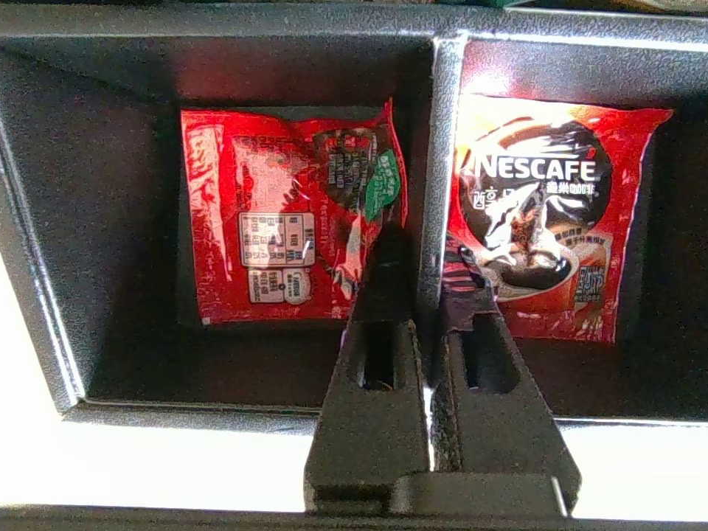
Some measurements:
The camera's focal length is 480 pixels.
**Question:** From the camera, how far is the point at 245,176?
**Answer:** 16.5 cm

**Question:** Guess how far the point at 262,322 is from the lens.
**Answer:** 17.5 cm

**Question:** How far away from the viewer does the red Nescafe packet at 547,214 sit?
**Answer:** 16.6 cm

